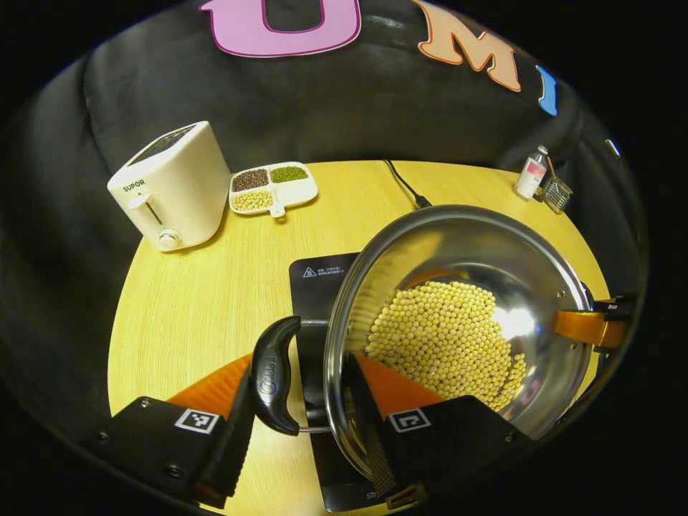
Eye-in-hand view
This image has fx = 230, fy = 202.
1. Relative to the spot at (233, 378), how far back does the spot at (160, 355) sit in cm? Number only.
8.3
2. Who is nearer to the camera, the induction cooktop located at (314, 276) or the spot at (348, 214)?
induction cooktop located at (314, 276)
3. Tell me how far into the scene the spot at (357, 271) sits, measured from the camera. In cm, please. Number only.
13.9
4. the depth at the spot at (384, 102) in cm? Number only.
36.3
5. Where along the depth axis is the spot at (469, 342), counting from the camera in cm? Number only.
17.5
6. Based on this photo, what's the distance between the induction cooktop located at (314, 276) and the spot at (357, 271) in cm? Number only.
9.5
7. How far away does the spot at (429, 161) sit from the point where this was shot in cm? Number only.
52.3
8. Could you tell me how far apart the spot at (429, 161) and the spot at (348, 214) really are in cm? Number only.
34.3
